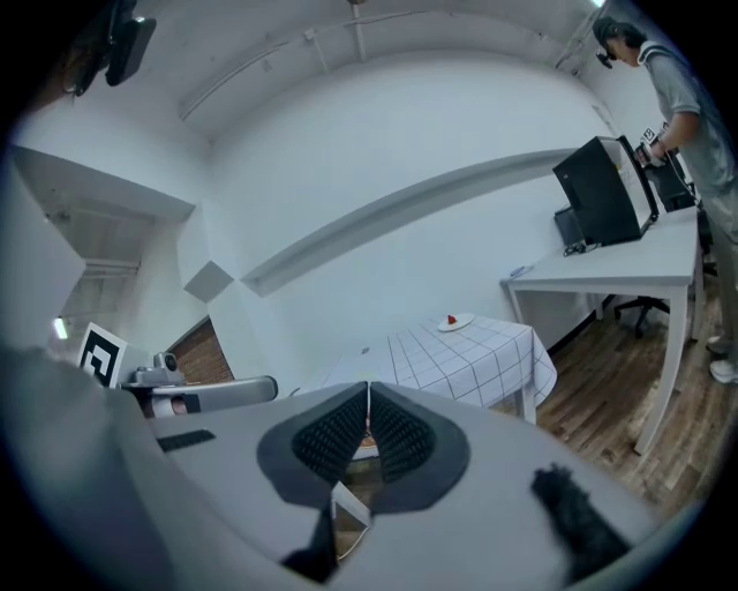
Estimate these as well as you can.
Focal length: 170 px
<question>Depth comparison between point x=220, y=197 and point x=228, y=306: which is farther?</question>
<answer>It's point x=220, y=197.</answer>
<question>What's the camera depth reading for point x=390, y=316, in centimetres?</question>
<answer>About 101.5 centimeters.</answer>
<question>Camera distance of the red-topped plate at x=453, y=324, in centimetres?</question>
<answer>64.4 centimeters, roughly.</answer>
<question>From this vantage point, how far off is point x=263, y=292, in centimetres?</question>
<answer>The depth is 110.0 centimeters.</answer>
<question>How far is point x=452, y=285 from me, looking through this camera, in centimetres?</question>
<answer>About 97.1 centimeters from the camera.</answer>
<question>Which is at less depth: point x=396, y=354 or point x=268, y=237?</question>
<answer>Point x=396, y=354.</answer>
